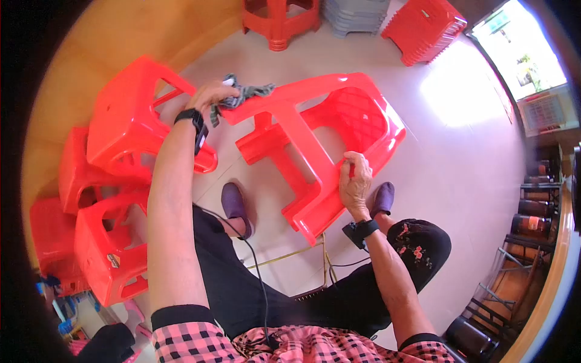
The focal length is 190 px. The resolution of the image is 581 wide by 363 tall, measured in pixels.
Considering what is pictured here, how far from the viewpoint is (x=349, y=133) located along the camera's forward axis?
767 millimetres

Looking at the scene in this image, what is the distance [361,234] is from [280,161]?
0.46 meters

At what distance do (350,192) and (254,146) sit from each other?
1.504 feet

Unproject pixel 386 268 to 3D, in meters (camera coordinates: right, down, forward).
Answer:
(0.164, 0.158, 0.322)

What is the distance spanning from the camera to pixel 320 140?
781 millimetres

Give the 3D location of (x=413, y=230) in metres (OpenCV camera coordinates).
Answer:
(0.271, 0.102, 0.401)

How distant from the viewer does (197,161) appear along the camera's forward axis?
69.7cm

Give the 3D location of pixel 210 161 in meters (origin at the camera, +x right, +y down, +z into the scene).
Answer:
(-0.395, -0.119, 0.713)

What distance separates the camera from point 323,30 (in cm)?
83.7

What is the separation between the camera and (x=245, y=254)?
74.0cm

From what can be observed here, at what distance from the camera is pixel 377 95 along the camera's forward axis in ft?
1.65

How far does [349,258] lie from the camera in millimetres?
698

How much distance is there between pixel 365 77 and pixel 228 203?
2.176ft

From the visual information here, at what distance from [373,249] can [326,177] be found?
18.5cm

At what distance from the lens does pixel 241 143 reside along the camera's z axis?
669mm

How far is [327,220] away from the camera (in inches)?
16.28

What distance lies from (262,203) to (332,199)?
409 mm
